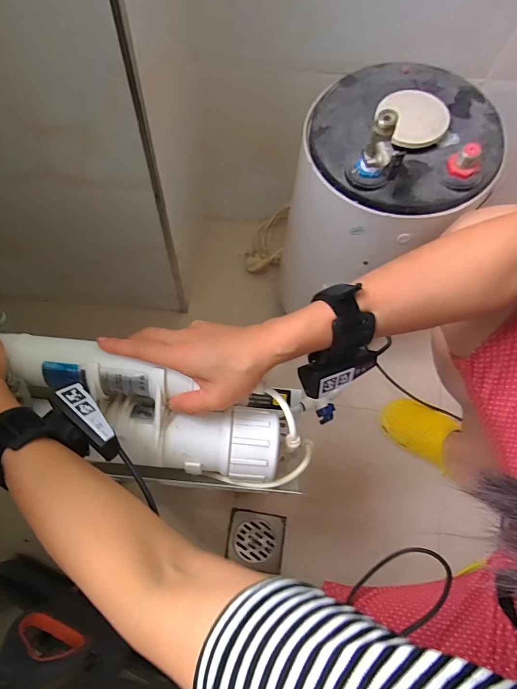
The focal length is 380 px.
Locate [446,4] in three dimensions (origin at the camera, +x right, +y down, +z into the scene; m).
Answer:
(0.255, -0.456, 0.692)

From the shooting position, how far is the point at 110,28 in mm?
419

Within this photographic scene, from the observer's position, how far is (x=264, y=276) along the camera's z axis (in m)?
0.884

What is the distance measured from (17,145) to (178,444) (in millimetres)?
445

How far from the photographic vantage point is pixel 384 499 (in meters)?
0.681

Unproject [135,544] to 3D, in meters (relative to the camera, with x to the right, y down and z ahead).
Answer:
(-0.071, 0.117, 0.194)

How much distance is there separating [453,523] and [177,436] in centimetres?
57.0

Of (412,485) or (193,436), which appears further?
(412,485)

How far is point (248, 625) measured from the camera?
140 mm

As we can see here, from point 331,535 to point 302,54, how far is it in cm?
79.7

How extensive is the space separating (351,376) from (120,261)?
512mm

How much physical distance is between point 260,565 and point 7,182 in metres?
0.721

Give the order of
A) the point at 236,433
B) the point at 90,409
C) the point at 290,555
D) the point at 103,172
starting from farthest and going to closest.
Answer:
1. the point at 290,555
2. the point at 103,172
3. the point at 236,433
4. the point at 90,409

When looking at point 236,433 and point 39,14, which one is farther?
point 39,14

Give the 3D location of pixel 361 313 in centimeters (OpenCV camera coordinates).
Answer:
(8.0, -1.7, 32.8)

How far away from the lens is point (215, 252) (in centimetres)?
93.7

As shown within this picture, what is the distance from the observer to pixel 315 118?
0.559 m

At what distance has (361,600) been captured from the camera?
1.260ft

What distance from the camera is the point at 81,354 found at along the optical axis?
1.117ft

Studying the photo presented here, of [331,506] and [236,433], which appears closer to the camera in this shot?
[236,433]

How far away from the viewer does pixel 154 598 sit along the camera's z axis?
167 mm

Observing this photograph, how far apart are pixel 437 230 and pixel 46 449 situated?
1.634ft

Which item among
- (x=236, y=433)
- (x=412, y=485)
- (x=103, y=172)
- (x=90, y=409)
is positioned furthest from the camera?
(x=412, y=485)
